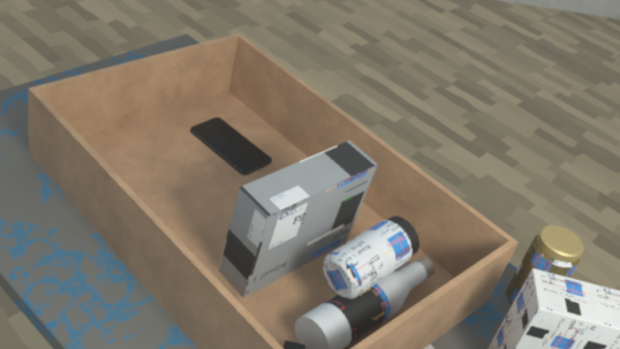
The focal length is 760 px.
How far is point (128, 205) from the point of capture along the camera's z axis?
956 mm

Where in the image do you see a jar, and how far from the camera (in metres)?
(370, 257), 0.956 metres

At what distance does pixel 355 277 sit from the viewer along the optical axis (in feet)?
3.079

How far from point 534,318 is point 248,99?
0.654 m

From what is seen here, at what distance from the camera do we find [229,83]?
1375 millimetres

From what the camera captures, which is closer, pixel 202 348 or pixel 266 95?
pixel 202 348

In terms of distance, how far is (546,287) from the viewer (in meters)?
0.924

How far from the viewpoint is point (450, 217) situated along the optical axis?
1104 millimetres

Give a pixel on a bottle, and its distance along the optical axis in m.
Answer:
[357, 311], 0.965 m

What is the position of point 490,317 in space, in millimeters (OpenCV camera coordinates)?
(253, 201, 1095)

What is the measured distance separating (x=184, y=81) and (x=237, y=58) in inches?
4.34

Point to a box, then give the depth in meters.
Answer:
(294, 217), 0.966 meters

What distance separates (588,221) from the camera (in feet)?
8.207

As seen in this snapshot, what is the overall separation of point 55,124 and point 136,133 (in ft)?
0.673

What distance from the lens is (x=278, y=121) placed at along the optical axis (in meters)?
1.311

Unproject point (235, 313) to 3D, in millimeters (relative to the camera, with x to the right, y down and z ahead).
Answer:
(-83, 155, 850)

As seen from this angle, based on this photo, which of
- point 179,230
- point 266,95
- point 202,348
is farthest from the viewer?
point 266,95

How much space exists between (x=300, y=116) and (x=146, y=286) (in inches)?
16.42

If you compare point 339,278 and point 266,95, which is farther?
point 266,95

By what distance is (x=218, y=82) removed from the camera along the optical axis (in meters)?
1.350
